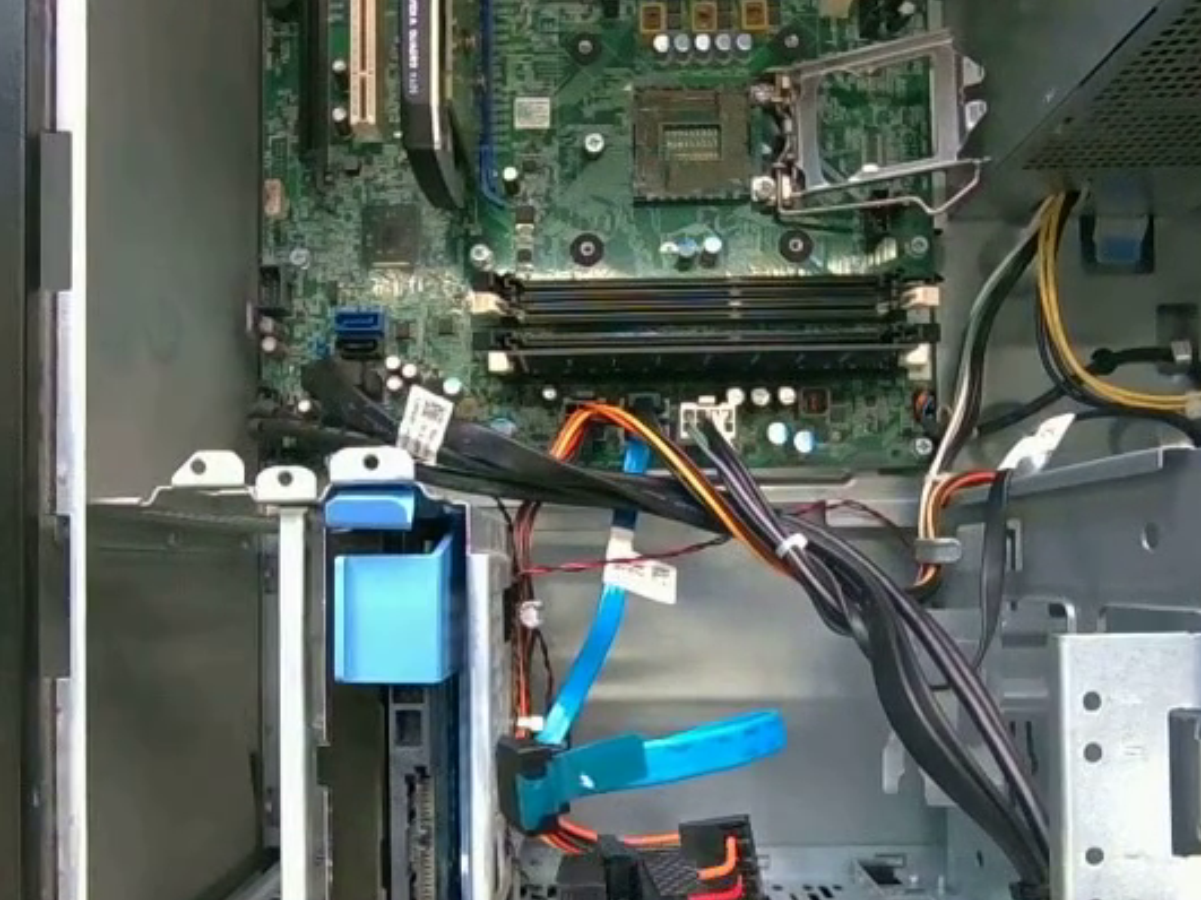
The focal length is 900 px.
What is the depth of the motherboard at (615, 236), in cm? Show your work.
Real size ~ 24.2 cm
Opposite edges: (263, 236), (935, 236)
Size in pixels = 935 - 263 = 672 px
Depth = focal length * real size / size in pixels = 900 * 24.2 / 672 = 32.4 cm
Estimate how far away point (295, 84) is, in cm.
32.8
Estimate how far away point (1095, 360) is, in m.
0.32
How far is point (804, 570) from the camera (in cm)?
25.9
